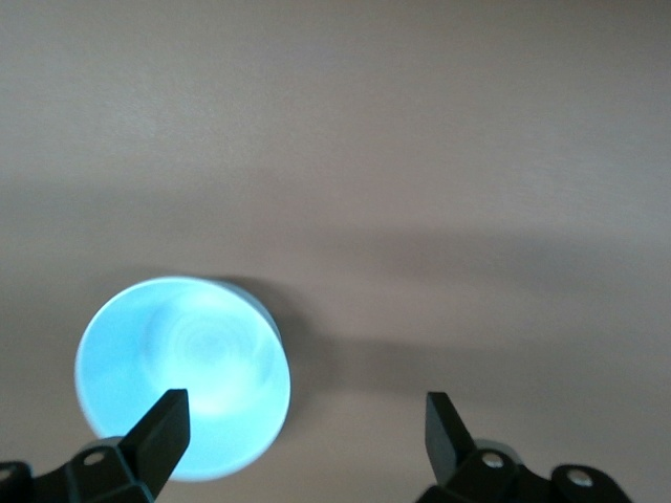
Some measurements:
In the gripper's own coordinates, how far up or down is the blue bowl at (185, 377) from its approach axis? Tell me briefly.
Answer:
It's 0.031 meters down in the gripper's frame.
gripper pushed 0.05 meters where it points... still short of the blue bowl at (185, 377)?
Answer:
yes
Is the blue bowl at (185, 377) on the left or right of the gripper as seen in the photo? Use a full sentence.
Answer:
With the gripper as reference, the blue bowl at (185, 377) sits to the left.
